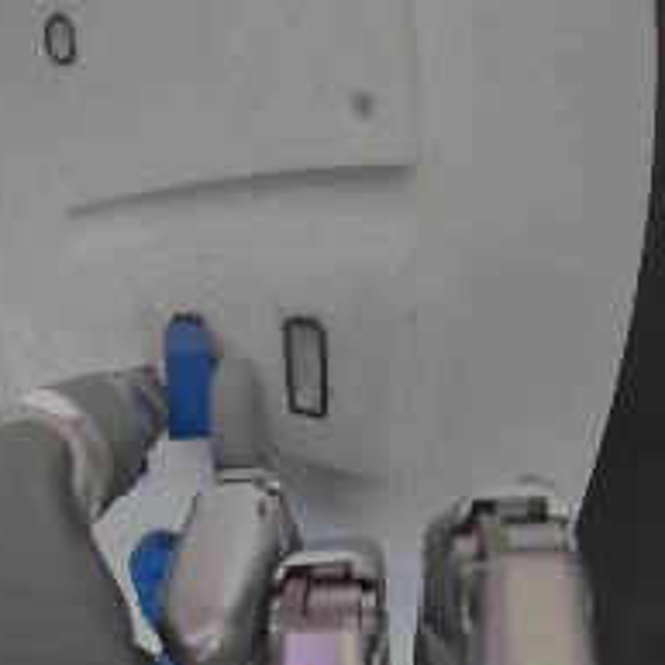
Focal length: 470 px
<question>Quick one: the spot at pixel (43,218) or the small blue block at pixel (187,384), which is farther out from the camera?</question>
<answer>the spot at pixel (43,218)</answer>
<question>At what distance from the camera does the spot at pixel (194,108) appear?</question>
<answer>4.5 in</answer>
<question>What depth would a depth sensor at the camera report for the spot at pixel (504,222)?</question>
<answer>4.3 in</answer>
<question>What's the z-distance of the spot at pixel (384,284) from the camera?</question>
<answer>4.6 in</answer>
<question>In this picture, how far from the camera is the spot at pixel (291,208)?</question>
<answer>4.9 in</answer>
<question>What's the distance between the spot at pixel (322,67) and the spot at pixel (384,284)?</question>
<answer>1.6 in</answer>
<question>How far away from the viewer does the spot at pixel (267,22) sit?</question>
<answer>4.0 in</answer>
